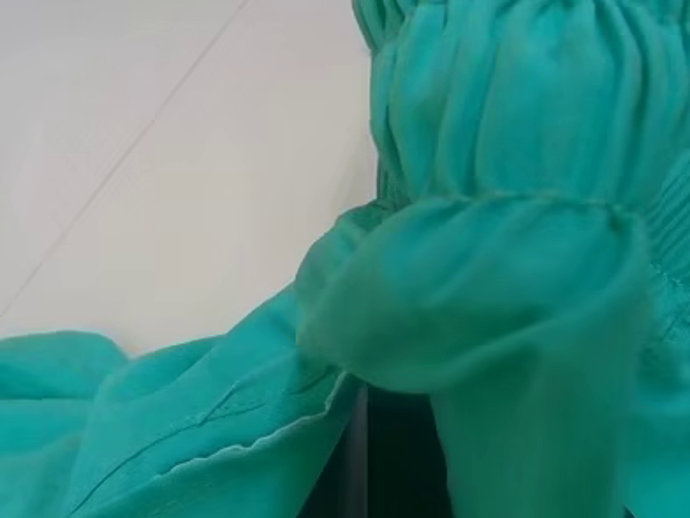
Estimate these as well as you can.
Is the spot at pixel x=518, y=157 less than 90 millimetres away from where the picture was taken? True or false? True
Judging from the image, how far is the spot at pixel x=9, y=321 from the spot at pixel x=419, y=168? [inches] 11.6 inches
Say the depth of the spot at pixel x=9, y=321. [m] 0.313 metres
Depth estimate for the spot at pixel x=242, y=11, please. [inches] 18.7 inches
